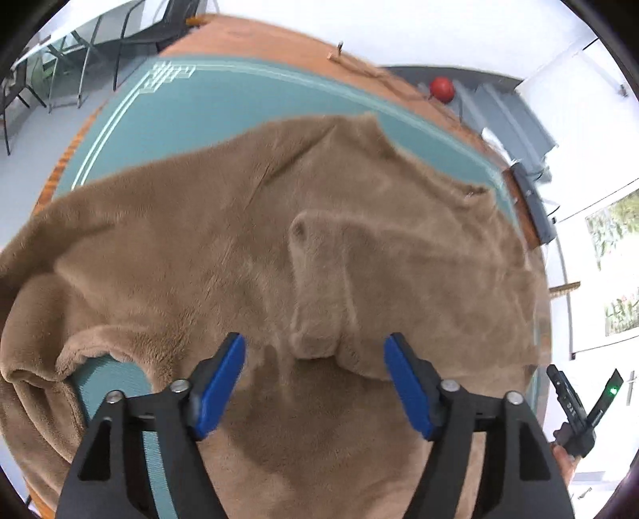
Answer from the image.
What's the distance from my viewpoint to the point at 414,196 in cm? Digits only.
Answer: 25.2
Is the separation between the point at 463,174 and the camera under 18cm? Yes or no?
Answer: no
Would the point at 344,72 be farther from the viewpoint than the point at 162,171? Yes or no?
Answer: yes
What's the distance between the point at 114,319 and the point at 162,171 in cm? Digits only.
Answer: 12.9
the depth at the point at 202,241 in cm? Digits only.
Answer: 17.1
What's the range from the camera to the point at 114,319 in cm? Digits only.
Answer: 13.1
